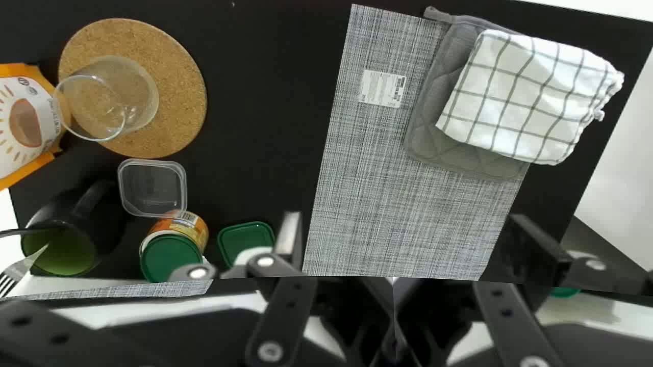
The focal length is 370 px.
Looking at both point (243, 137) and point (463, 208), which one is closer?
point (243, 137)

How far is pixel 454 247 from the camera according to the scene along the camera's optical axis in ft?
2.16

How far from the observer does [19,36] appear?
461 millimetres

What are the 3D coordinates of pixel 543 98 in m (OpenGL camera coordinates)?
(0.288, 0.117, -0.504)

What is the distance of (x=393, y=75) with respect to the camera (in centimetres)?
51.7

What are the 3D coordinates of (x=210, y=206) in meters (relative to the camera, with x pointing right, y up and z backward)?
(-0.186, -0.034, -0.585)

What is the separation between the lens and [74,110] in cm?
45.3

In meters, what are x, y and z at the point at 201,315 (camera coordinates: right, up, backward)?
(-0.031, -0.032, -0.091)

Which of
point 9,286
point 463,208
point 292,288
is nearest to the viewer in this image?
point 292,288

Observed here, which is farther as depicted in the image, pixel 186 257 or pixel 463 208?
pixel 463 208

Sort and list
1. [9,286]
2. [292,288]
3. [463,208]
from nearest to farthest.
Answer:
[292,288] < [9,286] < [463,208]

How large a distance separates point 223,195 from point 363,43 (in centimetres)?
30.4

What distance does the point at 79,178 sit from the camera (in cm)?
54.4

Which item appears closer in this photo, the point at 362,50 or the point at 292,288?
the point at 292,288

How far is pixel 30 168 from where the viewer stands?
0.47 metres

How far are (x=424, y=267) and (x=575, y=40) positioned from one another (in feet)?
1.37

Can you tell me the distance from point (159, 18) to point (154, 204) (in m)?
0.26

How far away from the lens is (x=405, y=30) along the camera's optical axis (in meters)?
0.49

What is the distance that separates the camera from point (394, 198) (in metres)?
0.60

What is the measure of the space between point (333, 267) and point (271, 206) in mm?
164

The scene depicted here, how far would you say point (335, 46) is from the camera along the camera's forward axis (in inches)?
19.44

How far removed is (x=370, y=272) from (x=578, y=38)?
18.59 inches
